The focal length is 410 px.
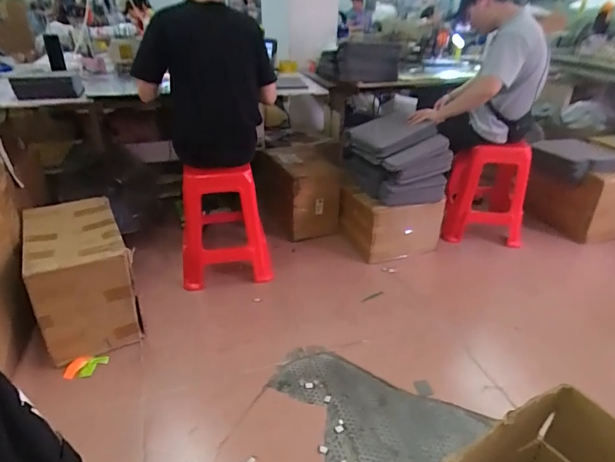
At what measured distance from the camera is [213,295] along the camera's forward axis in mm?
1917

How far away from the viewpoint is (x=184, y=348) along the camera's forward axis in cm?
158.3

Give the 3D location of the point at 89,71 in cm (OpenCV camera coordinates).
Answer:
(-115.1, -84.0, 217.3)

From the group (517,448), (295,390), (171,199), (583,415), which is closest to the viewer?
(583,415)

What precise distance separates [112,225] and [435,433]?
135.5 cm

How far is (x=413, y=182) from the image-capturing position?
203.1 centimetres

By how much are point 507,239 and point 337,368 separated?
1.330m

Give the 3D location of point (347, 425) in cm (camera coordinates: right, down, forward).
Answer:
(12.8, 62.4, 132.3)

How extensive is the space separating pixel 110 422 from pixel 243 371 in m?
0.450

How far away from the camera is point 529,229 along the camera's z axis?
7.824 feet

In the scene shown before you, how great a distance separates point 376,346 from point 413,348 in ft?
0.472

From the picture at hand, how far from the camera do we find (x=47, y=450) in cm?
32.1

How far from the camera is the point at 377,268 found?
2071 mm

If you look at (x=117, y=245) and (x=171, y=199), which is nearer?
(x=117, y=245)

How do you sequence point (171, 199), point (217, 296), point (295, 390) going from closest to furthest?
point (295, 390)
point (217, 296)
point (171, 199)

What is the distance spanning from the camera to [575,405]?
2.807ft

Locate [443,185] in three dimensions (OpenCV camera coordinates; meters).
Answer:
(0.699, -0.235, 2.111)

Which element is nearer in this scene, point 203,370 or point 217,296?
point 203,370

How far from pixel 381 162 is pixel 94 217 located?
126.4 centimetres

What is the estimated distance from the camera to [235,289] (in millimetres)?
1921

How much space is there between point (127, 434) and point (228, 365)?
400mm

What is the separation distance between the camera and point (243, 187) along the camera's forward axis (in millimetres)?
1805

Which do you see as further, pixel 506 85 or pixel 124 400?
pixel 506 85
